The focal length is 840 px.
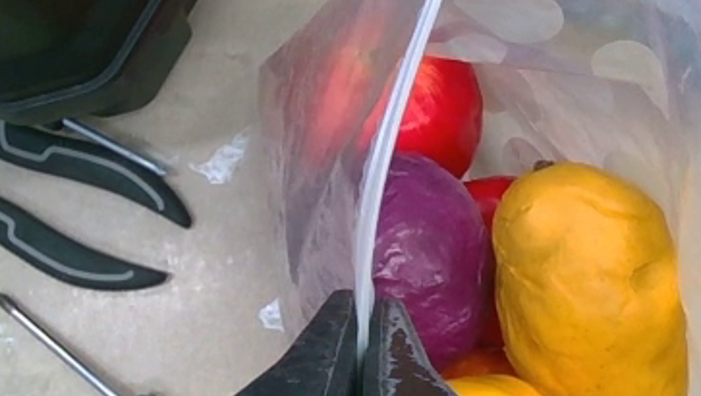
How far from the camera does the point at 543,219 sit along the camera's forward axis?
0.780ft

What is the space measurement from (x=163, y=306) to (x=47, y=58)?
14.4cm

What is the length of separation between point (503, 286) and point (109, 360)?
0.184m

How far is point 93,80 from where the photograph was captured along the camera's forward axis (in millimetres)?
256

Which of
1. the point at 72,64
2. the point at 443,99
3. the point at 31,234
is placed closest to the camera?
the point at 72,64

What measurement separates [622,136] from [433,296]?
7.2 cm

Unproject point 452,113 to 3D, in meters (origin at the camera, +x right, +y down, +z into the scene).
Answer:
(0.037, -0.030, 0.294)

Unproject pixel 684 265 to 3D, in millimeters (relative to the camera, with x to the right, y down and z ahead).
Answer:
(93, 19, 226)

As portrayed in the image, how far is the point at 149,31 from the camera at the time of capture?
0.262 metres

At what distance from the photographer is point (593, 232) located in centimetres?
23.3

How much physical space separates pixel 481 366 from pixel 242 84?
171 mm

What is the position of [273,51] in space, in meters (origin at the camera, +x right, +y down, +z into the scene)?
(-0.033, -0.065, 0.368)

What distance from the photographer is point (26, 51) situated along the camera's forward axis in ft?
0.776

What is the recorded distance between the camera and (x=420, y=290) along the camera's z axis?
247 mm

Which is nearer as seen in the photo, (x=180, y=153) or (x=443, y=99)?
(x=443, y=99)

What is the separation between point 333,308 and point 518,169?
201 mm

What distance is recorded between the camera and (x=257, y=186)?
36.3 cm

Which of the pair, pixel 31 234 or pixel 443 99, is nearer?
pixel 443 99

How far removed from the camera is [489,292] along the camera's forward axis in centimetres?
25.9

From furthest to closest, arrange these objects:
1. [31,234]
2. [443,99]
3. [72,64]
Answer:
[31,234] > [443,99] > [72,64]

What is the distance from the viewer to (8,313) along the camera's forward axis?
0.357m

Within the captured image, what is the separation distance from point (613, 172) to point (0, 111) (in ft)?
0.601

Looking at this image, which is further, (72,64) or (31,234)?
(31,234)
